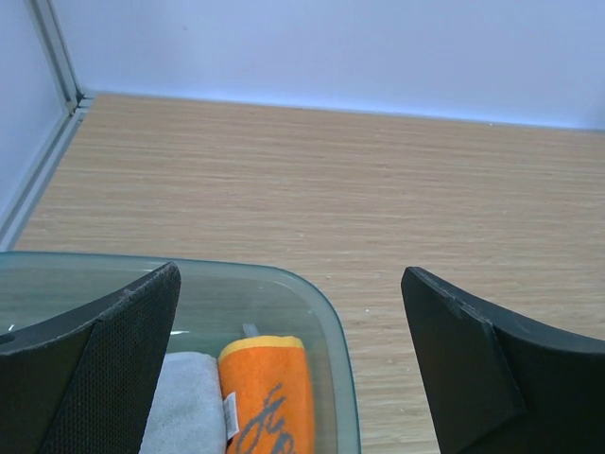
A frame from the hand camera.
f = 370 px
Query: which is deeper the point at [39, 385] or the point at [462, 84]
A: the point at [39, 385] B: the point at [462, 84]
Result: B
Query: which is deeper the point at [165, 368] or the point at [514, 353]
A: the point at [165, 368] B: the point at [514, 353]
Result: A
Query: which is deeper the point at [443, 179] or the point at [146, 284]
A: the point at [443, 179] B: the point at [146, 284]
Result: A
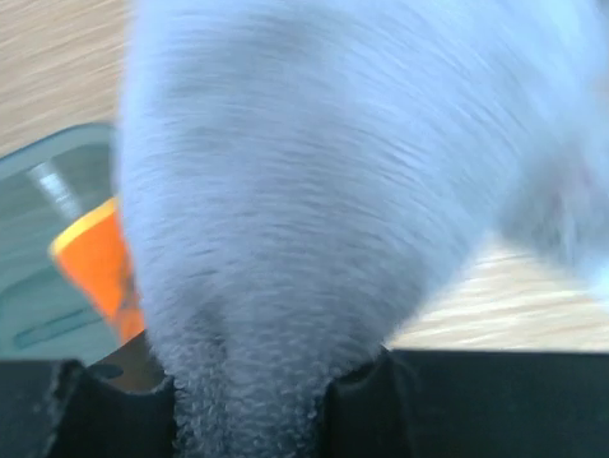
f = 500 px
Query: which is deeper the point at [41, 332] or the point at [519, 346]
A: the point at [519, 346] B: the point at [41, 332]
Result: B
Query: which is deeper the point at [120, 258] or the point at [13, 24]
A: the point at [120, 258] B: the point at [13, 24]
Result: B
